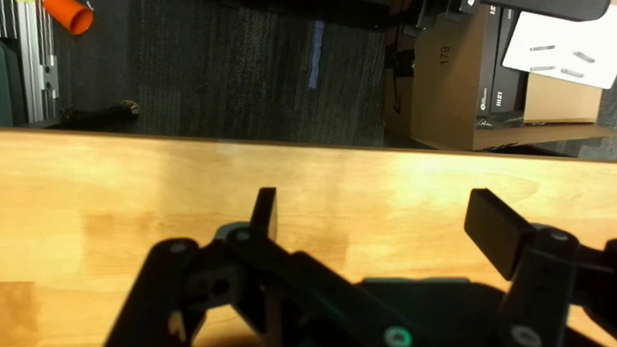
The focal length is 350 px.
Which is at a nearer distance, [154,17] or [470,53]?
[470,53]

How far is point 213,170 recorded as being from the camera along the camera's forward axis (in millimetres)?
346

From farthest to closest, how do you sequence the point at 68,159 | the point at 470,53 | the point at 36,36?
the point at 36,36, the point at 470,53, the point at 68,159

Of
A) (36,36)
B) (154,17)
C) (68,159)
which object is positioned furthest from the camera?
(154,17)

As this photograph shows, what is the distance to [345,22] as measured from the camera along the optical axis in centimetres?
116.4

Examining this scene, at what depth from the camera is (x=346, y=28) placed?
1.178 m

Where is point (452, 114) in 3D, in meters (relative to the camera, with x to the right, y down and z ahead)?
(0.357, -0.150, 0.884)

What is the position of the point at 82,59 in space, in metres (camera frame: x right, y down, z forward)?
(-0.693, -0.351, 1.076)

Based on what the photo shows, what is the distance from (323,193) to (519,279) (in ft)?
0.934

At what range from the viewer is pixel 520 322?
71 mm

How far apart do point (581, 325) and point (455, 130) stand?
1.641 ft

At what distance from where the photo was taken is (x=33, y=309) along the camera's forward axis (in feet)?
1.160

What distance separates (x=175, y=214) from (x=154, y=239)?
33mm

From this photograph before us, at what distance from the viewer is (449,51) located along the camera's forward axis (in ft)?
2.934

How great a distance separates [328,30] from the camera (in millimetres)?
1172

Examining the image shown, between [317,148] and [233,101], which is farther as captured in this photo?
[233,101]

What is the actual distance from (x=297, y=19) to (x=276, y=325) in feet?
3.885

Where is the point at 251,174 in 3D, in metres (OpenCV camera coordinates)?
(-0.059, 0.000, 0.353)

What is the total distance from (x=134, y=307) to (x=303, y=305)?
0.129 feet

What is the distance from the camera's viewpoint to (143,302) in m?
0.084

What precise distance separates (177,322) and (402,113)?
1135 millimetres

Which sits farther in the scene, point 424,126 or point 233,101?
point 233,101

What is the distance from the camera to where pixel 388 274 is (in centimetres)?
40.8
